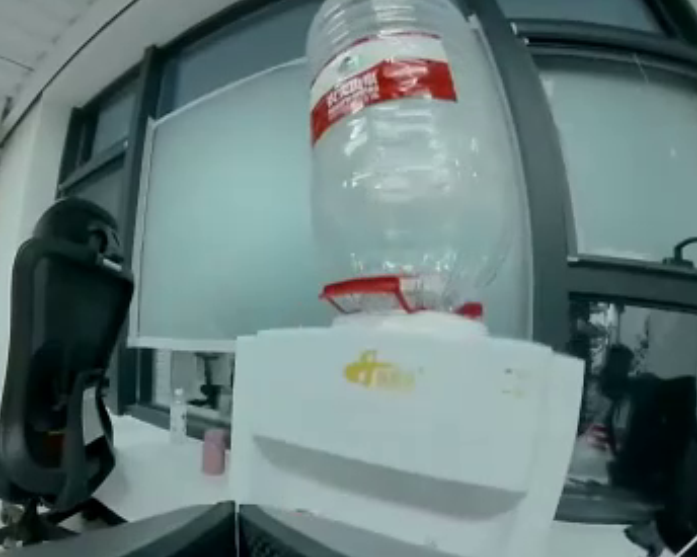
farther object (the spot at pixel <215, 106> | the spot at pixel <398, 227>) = the spot at pixel <215, 106>
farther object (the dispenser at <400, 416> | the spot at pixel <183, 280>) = the spot at pixel <183, 280>
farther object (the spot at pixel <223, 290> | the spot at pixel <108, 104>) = the spot at pixel <108, 104>
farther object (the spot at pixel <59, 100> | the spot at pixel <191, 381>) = the spot at pixel <59, 100>
